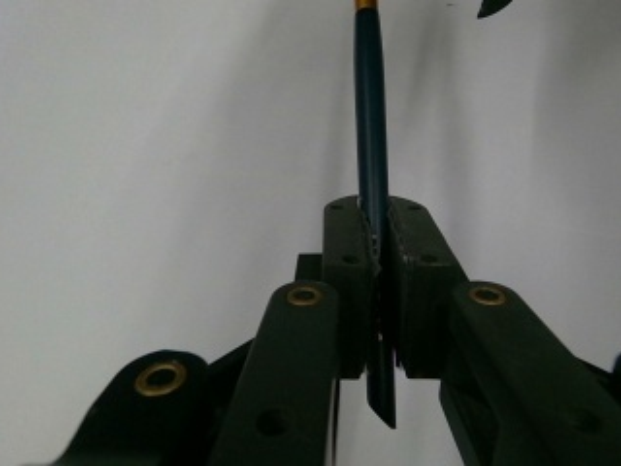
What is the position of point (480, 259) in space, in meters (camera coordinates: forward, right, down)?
(0.148, 0.061, 0.009)

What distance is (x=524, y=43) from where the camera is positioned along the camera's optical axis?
18.9 cm

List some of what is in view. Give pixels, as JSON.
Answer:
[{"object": "dark paintbrush", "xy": [371, 127]}]

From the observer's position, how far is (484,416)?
69mm

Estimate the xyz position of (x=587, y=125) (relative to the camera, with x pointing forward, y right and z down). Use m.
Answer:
(0.163, 0.113, -0.044)

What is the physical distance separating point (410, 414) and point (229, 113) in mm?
151

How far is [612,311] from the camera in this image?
0.430 feet

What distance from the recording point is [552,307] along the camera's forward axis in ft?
0.445

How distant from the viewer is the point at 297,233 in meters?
0.167

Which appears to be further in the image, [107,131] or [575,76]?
[107,131]

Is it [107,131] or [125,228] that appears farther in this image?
[107,131]

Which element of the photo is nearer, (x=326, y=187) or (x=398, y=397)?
(x=398, y=397)

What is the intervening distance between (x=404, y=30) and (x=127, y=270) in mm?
170

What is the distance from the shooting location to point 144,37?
24.0cm

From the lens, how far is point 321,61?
0.679 feet

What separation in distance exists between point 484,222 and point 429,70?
0.081m

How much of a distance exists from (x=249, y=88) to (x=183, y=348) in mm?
125

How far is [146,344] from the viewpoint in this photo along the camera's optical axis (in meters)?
0.158
